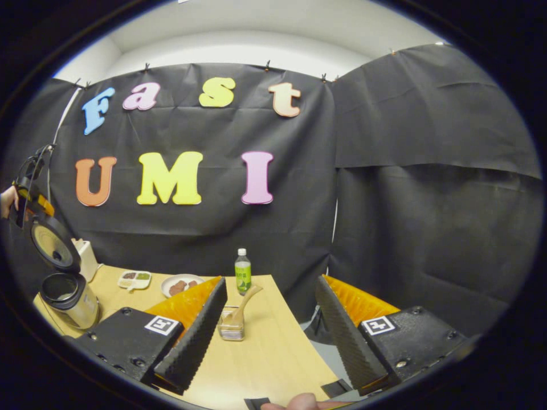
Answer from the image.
Looking at the spot at (359, 199) and the spot at (313, 218), the camera sits closer to the spot at (359, 199).
The depth at the spot at (257, 274) is 98.1 cm.
The spot at (204, 123) lies at roughly 84.1 cm from the camera.
Depth-wise, of the spot at (278, 90) and the spot at (162, 117), the nearer is the spot at (162, 117).
The spot at (201, 229) appears at a camera distance of 88.5 cm.
